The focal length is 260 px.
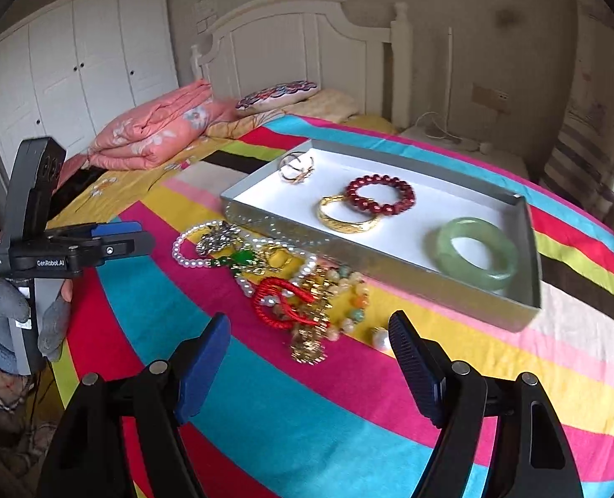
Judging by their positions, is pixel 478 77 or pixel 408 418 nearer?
pixel 408 418

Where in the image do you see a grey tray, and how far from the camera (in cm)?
(529, 234), 16.9 cm

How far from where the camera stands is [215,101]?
108.3 cm

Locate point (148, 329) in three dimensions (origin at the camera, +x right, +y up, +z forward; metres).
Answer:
(-0.124, -0.063, 0.167)

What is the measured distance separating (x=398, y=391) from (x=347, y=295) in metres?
0.08

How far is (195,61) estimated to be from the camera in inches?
53.98

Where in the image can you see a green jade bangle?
(477,252)

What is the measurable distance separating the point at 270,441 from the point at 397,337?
8.9 cm

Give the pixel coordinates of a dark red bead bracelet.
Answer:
[380, 194]

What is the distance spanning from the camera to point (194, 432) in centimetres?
11.2

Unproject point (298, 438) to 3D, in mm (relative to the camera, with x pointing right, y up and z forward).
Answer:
(-5, -101, 111)

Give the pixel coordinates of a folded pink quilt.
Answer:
[156,127]

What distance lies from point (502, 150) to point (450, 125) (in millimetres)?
241

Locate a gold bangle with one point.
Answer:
(346,219)

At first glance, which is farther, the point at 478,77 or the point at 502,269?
the point at 478,77

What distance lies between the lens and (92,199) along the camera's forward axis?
77.1 centimetres

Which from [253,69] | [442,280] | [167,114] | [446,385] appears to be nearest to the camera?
[446,385]

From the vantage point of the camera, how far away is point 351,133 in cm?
43.1

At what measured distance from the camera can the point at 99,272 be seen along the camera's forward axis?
218mm

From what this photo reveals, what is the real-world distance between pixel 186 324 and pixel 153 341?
3.1cm

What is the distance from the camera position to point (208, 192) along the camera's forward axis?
310mm

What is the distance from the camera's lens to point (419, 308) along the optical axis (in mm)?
164
